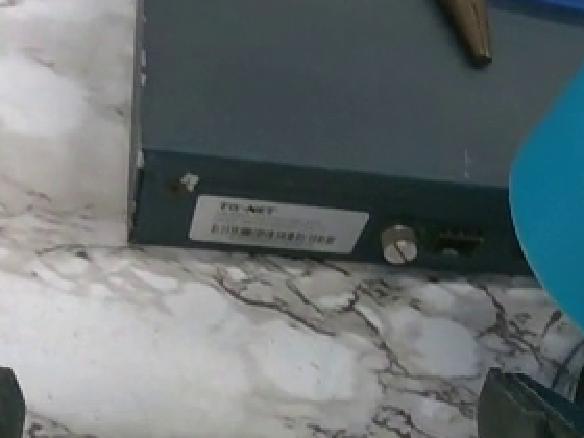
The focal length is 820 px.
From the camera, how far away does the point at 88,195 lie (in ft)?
0.816

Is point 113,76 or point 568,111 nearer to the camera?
point 568,111

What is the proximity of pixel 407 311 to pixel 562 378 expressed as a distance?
52 millimetres

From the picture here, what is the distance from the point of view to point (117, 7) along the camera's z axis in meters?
0.305

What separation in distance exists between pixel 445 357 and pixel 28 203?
0.132m

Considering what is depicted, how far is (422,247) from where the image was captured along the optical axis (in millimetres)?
251

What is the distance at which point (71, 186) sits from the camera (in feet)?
0.817

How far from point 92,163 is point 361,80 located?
8.7cm

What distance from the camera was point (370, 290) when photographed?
25.3 cm

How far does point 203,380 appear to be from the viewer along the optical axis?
8.62 inches

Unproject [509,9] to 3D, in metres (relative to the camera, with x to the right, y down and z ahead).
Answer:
(0.074, -0.071, 0.286)

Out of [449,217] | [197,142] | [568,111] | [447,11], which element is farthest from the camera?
[447,11]

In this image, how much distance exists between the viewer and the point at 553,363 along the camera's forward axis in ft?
0.829

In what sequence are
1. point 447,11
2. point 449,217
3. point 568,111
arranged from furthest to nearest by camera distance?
point 447,11
point 449,217
point 568,111

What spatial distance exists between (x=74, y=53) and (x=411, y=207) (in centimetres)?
13.1

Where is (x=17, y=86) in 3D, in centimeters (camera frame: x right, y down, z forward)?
(-8.9, -4.3, 26.9)

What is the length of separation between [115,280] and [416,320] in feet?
0.299

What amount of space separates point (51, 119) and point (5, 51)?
34 millimetres

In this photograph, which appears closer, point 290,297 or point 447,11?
point 290,297

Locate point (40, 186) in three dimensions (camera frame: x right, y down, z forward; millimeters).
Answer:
(-75, -9, 246)

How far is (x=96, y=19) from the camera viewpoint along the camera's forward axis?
0.979ft

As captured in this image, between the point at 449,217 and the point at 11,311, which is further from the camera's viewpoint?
the point at 449,217

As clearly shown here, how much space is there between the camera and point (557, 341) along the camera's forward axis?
0.259m
